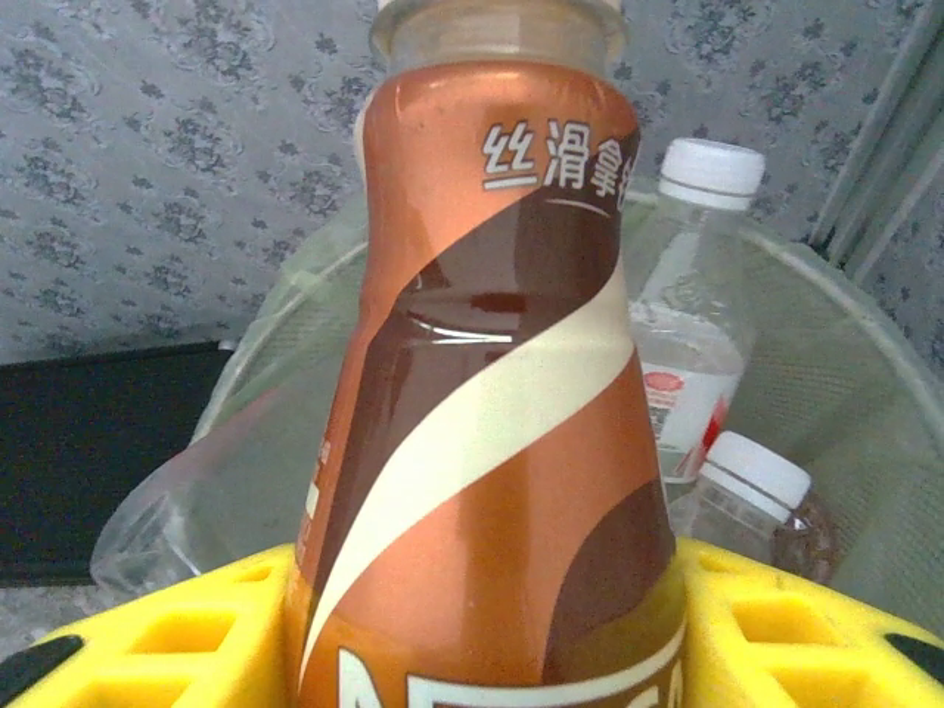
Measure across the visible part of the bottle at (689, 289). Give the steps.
True span: about 12.8 cm
Edge pixels: (677, 496), (699, 140)
Span in the image = sqrt((699 - 677)^2 + (496 - 140)^2) = 357 px
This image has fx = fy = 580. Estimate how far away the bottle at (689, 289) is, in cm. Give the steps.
Distance from the camera = focal length * true span / span in the image = 580 * 12.8 / 357 = 20.8 cm
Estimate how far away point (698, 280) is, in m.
0.206
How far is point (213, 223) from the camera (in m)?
0.462
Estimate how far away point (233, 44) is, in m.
0.333
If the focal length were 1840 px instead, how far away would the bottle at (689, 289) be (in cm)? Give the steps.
Distance from the camera = focal length * true span / span in the image = 1840 * 12.8 / 357 = 66.0 cm
